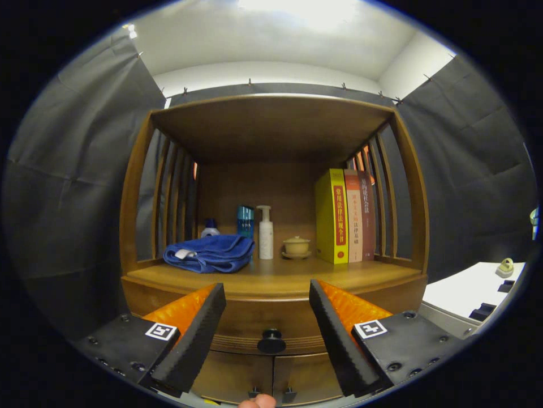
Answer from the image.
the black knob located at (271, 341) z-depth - 19.0 cm
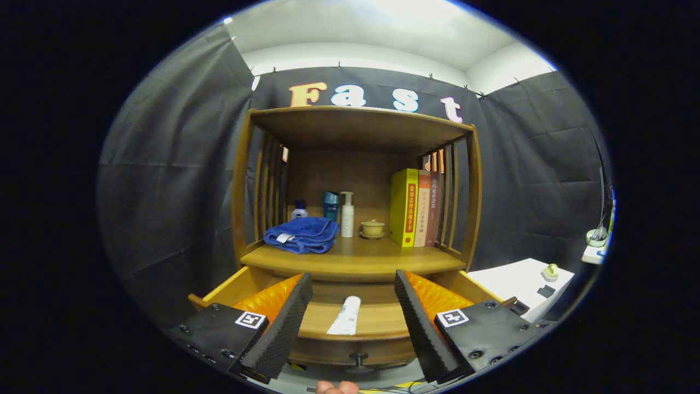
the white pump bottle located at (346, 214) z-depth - 63.4 cm
